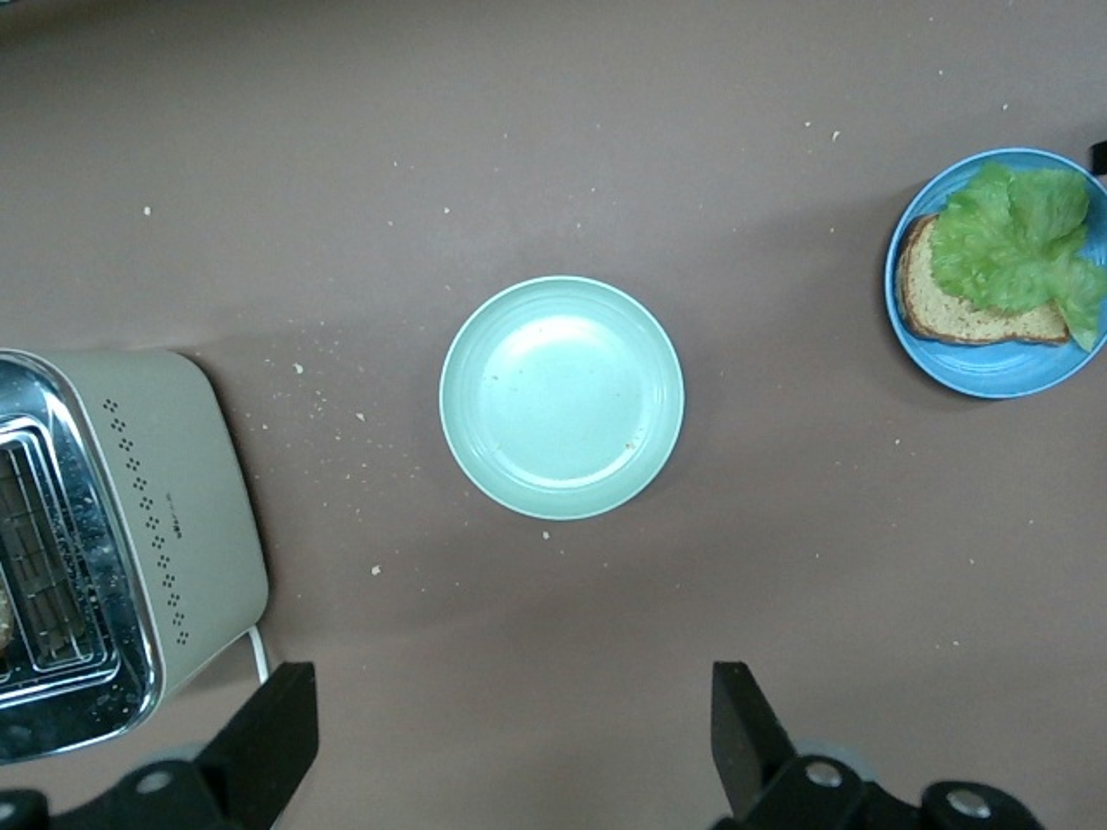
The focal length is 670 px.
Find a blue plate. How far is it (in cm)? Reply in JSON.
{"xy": [563, 384], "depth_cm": 55.5}
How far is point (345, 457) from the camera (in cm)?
56.7
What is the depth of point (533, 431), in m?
0.559
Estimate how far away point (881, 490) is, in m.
0.574
